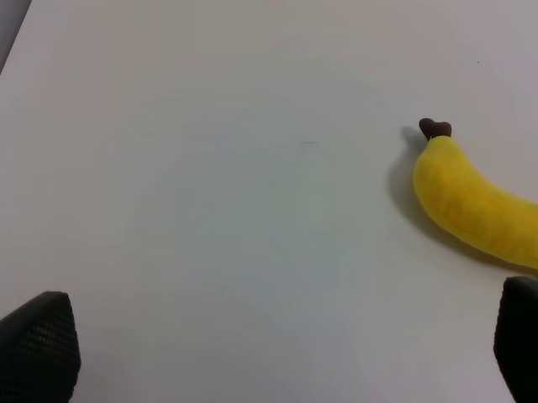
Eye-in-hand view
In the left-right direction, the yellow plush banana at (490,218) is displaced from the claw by 15.5 cm to the right.
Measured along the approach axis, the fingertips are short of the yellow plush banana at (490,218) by 23.2 cm.
